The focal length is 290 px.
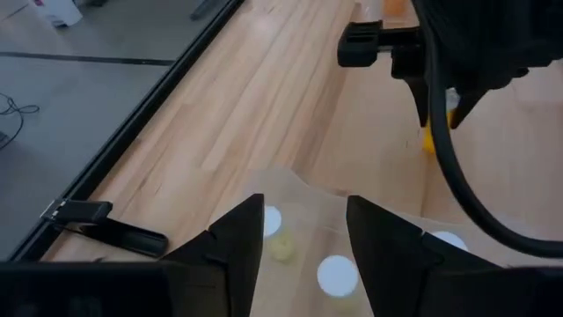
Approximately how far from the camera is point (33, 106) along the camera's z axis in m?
2.112

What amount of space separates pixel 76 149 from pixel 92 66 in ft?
3.158

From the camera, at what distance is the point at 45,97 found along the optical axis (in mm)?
2161

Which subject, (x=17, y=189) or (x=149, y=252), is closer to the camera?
(x=149, y=252)

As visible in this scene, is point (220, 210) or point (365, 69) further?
point (365, 69)

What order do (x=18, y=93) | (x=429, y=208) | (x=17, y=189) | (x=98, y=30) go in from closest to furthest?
(x=429, y=208)
(x=17, y=189)
(x=18, y=93)
(x=98, y=30)

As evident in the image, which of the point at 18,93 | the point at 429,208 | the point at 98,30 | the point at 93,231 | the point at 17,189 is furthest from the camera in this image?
the point at 98,30

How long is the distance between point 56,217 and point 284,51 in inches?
14.74

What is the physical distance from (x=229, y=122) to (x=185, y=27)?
8.184 feet

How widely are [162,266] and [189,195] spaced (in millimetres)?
297

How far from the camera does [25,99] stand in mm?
2182

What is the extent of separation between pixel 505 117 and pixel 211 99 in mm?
365

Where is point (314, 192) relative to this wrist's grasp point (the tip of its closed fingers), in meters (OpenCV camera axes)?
(0.022, 0.012, 0.182)

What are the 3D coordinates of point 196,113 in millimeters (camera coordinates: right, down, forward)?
(-123, -69, 403)

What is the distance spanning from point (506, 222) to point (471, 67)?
15.9cm

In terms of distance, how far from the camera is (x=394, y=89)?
361mm

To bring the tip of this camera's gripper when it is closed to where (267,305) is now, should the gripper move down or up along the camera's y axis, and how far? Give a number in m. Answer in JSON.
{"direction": "down", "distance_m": 0.099}

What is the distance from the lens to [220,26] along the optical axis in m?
0.551

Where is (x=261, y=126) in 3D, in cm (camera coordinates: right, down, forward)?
(-2.8, -4.6, 36.3)

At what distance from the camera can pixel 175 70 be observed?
1.523 feet

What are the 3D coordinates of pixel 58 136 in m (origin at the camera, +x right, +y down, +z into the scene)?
(-1.474, -0.166, 1.847)

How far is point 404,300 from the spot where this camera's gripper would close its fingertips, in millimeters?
49

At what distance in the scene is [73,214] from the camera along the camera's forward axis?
11.51 inches

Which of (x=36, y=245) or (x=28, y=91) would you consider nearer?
(x=36, y=245)

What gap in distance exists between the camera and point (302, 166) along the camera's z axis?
31.4 centimetres

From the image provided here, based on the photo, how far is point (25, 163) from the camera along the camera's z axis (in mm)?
1739

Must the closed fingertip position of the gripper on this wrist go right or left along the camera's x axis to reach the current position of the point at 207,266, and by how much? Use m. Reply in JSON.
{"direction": "left", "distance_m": 0.024}
